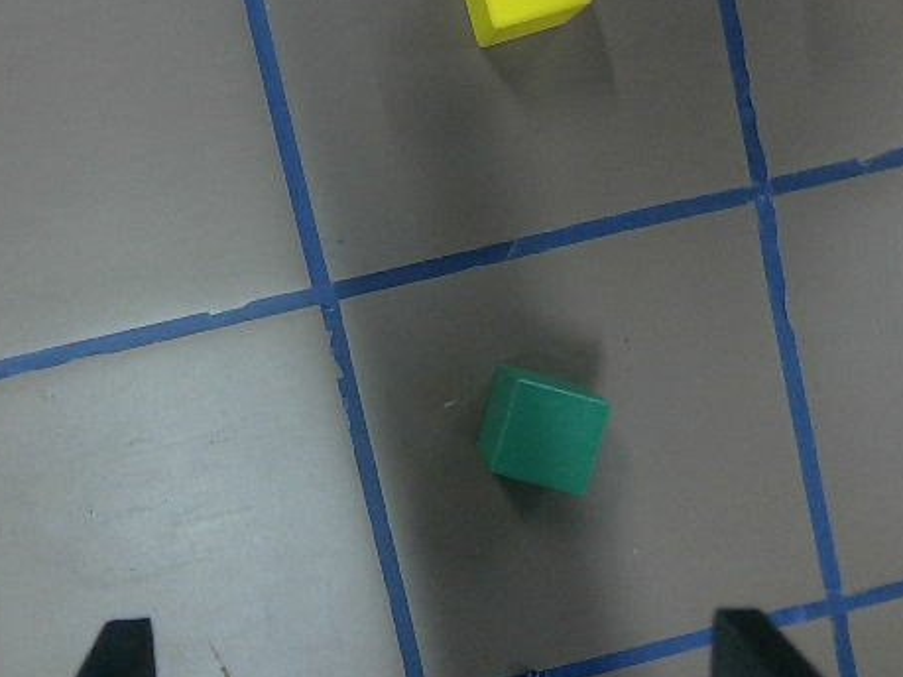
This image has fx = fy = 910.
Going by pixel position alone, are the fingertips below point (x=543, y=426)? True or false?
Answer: True.
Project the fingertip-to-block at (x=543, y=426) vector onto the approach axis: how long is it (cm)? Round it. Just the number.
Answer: 29
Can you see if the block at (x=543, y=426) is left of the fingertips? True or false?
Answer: False.
